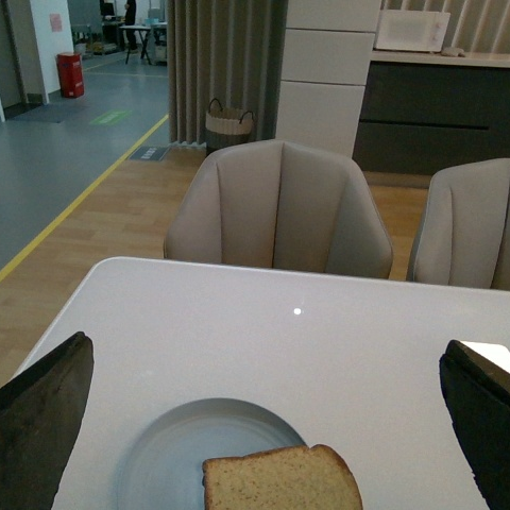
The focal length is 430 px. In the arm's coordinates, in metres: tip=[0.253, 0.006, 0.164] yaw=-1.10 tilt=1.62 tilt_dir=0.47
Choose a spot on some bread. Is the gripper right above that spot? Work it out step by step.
Bread: at (295, 477)
Going straight down, the gripper lands: below the picture
Error right in the picture ≈ 0.069 m
Error up in the picture ≈ 0.187 m
Picture right, in the arm's axes = (cos(yaw), sin(yaw)) = (cos(-1.10), sin(-1.10)) = (0.454, -0.891)
Picture up, in the arm's axes = (-sin(yaw), cos(yaw)) = (0.891, 0.454)
Move = error right × picture right + error up × picture up = 0.069 × (0.454, -0.891) + 0.187 × (0.891, 0.454) = (0.198, 0.023) m
Goal = tip + move = (0.253, 0.006) + (0.198, 0.023) = (0.451, 0.029) m
Distance to move = √(0.198² + 0.023²) = 0.199 m
Lined up (within 0.02 m)? 0.199 ≥ 0.02, so no
